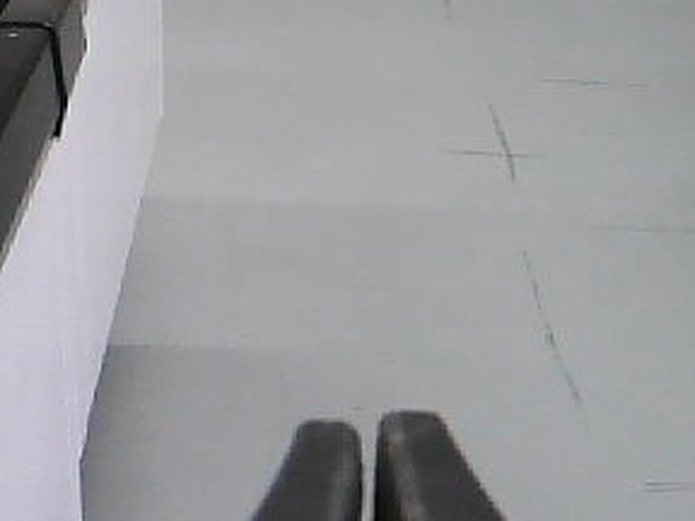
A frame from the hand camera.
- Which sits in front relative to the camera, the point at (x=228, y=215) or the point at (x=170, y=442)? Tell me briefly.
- The point at (x=170, y=442), by the look of it.
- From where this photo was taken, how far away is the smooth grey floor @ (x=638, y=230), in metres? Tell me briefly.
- Maybe 2.27 meters.
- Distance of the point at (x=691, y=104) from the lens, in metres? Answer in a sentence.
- That's 2.80 meters.
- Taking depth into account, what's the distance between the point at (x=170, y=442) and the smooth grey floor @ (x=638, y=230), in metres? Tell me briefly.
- Best guess: 1.04 meters.
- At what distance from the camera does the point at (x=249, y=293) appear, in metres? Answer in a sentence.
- The camera is 2.00 meters from the point at (x=249, y=293).
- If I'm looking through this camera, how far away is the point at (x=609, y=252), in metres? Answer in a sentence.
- It's 2.20 meters away.
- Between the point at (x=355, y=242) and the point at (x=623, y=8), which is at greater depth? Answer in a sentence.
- The farther one is the point at (x=623, y=8).
